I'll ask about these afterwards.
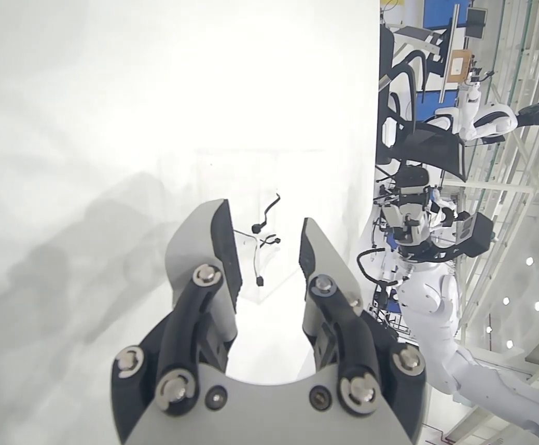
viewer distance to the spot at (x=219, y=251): 9.8 cm.
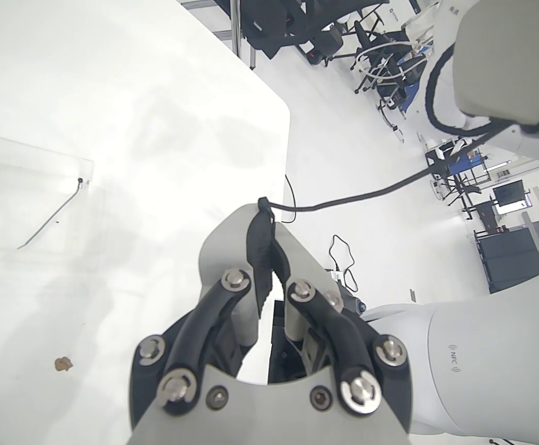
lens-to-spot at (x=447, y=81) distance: 18.4 cm.
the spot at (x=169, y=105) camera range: 35.8 cm.
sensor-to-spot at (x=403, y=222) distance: 296.7 cm.
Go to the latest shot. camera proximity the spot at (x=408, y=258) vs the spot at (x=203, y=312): The spot at (x=203, y=312).
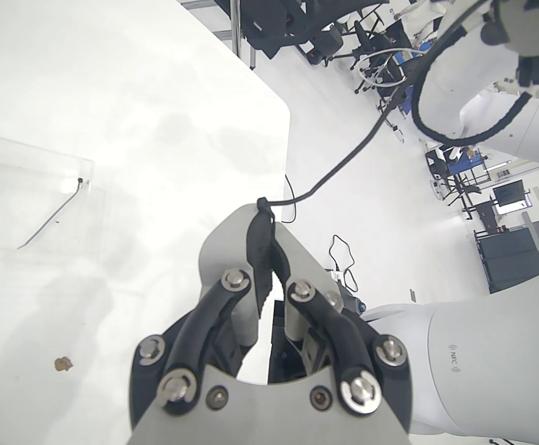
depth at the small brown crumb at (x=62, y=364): 19.8 cm.
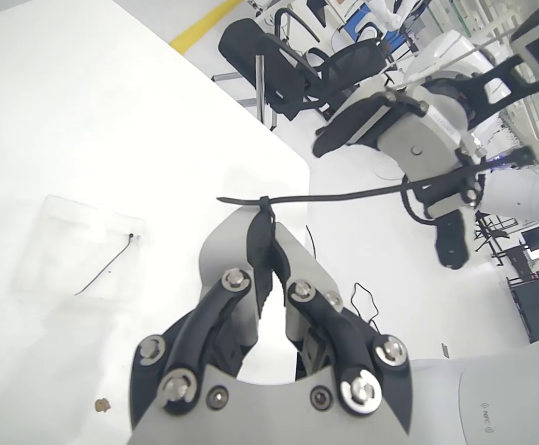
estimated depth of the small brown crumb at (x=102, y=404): 21.5 cm.
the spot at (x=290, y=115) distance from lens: 113.6 cm.
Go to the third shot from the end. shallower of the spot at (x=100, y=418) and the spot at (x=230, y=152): The spot at (x=100, y=418).
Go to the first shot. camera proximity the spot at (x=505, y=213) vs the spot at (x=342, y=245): The spot at (x=342, y=245).
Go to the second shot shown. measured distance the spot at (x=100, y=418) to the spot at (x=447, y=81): 40.1 cm.
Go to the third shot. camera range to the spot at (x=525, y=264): 414.6 cm.
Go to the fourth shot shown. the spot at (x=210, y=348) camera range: 7.1 cm.
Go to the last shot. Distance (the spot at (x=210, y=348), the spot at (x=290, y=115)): 119.4 cm.
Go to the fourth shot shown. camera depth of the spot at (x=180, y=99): 44.9 cm.
